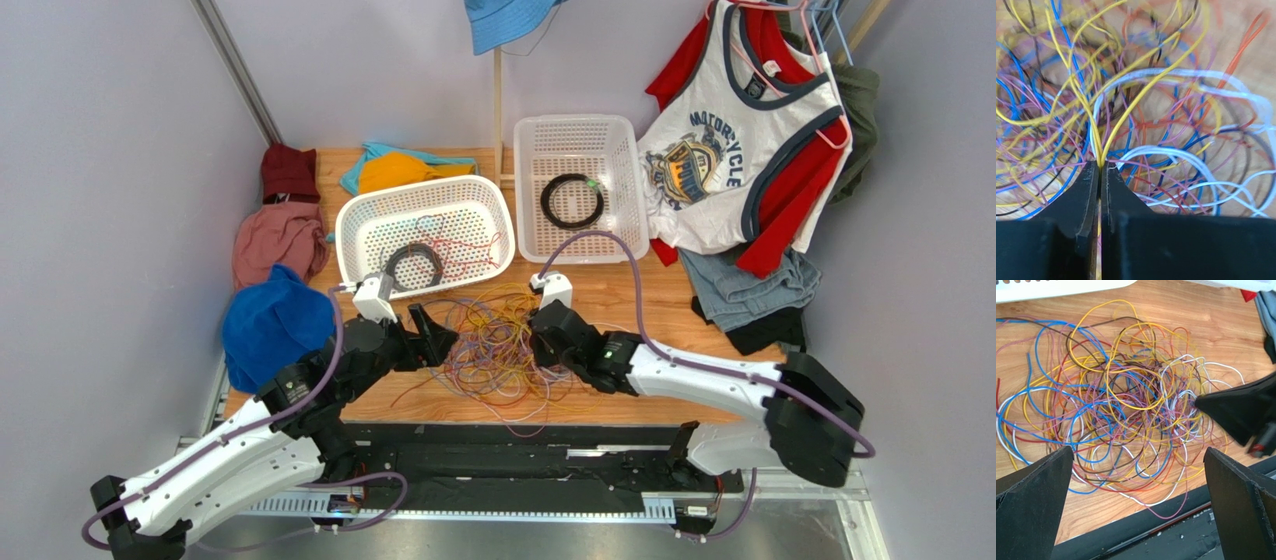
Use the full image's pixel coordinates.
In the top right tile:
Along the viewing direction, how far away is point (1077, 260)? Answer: 4.9 centimeters.
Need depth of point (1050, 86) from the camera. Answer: 21.9 centimeters.
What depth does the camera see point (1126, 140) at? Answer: 21.3 centimeters.
